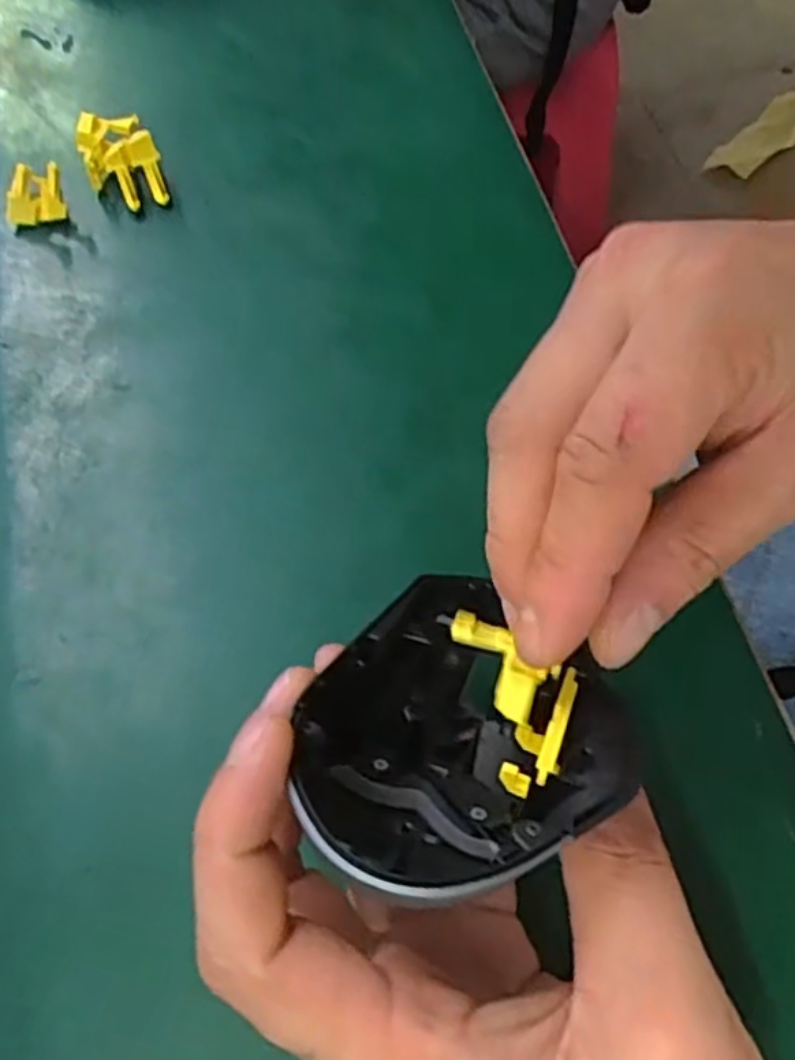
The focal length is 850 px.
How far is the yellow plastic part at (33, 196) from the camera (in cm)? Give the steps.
Edge pixels: (21, 163), (21, 229)
Physical size ≈ 3.0 cm
Size in pixels = 229 − 163 = 66 px
Depth = focal length × physical size ÷ size in pixels = 850 × 3.0 ÷ 66 = 38.6 cm
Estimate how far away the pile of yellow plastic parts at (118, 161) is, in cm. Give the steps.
Edge pixels: (135, 115), (135, 214)
Physical size ≈ 4.6 cm
Size in pixels = 214 − 115 = 99 px
Depth = focal length × physical size ÷ size in pixels = 850 × 4.6 ÷ 99 = 39.5 cm
